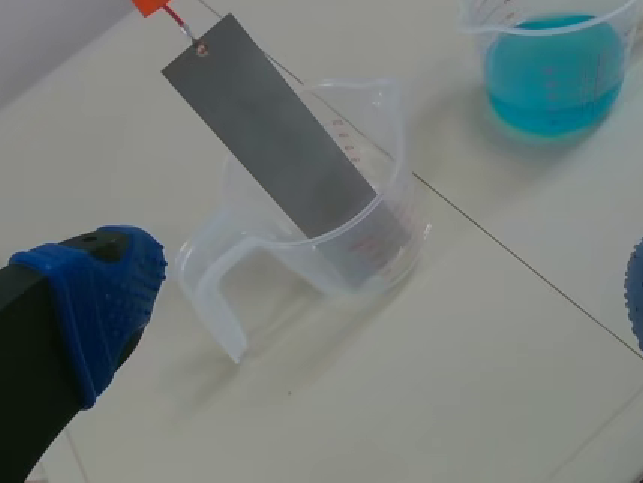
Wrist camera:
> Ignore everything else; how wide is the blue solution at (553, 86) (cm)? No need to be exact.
Approximately 7cm.
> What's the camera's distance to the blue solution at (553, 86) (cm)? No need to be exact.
Approximately 32cm.
